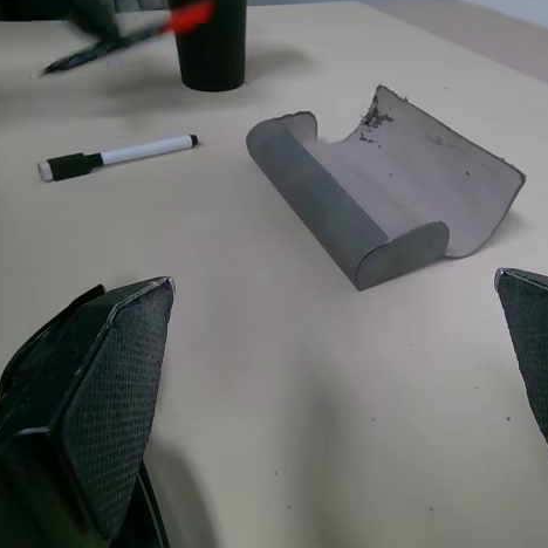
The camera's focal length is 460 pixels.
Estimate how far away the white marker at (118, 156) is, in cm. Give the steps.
Physical span ≈ 10.2 cm
Edges: (40, 172), (197, 141)
Apparent span = √((197 − 40)² + (172 − 141)²) = 160 px
Depth = focal length × physical span ÷ apparent span = 460 × 10.2 ÷ 160 = 29.3 cm
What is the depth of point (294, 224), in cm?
26.4
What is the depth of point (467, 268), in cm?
23.5
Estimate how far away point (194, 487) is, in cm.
15.2
